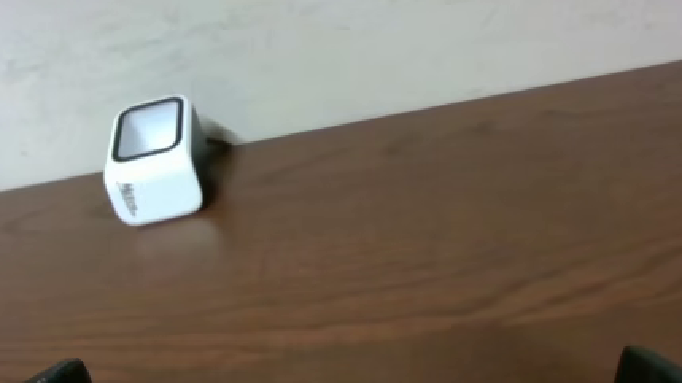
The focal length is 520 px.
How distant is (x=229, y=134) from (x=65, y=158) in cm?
21.5

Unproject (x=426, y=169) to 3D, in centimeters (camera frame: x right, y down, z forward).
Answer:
(8.0, -2.0, 48.3)

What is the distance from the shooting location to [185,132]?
1.635ft

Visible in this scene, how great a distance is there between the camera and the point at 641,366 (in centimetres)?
8.6

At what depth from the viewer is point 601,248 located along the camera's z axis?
344 millimetres

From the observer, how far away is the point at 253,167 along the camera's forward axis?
1.859 ft

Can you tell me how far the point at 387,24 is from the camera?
0.555 m

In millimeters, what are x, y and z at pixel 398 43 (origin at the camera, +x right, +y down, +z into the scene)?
(62, -159, 565)

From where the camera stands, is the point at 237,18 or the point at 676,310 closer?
the point at 676,310

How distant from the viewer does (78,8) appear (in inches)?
21.94

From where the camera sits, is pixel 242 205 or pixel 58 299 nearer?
pixel 58 299

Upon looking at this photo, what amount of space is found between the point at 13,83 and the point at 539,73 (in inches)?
23.68

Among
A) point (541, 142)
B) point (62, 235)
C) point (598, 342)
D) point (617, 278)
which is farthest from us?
point (62, 235)

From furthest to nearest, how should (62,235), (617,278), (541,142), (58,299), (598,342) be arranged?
(62,235) > (541,142) > (58,299) > (617,278) > (598,342)

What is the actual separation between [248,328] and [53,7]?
0.431m

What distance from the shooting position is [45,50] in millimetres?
581

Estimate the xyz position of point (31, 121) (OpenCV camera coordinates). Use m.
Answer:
(-0.374, -0.084, 0.626)

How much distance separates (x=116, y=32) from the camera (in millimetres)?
568

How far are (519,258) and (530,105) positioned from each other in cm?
24.8

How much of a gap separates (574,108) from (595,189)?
0.151m

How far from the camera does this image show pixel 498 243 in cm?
37.0

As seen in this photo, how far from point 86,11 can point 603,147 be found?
53.6 centimetres

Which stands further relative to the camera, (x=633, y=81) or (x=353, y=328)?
(x=633, y=81)
